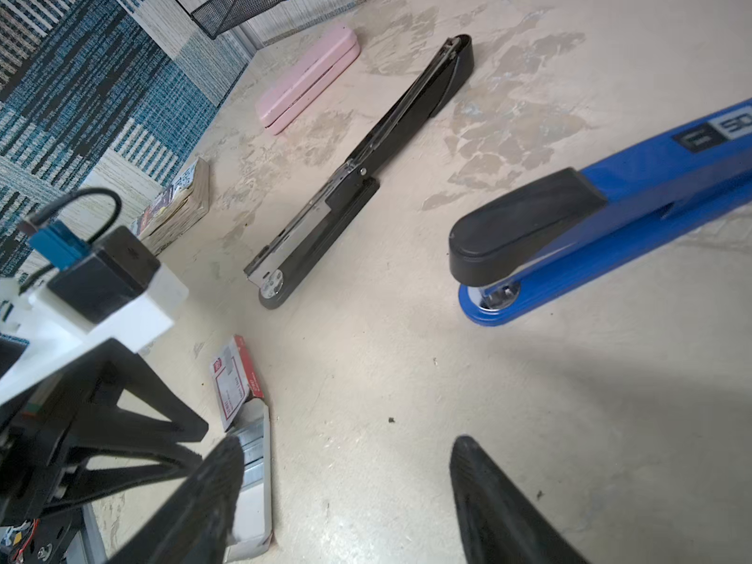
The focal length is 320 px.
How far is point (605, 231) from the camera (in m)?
0.148
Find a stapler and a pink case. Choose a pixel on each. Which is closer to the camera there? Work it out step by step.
Stapler: at (560, 231), depth: about 13.8 cm
Pink case: at (334, 52), depth: about 41.1 cm
Depths: 13.8 < 41.1
Answer: stapler
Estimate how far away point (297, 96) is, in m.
0.430
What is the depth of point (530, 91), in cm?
24.7
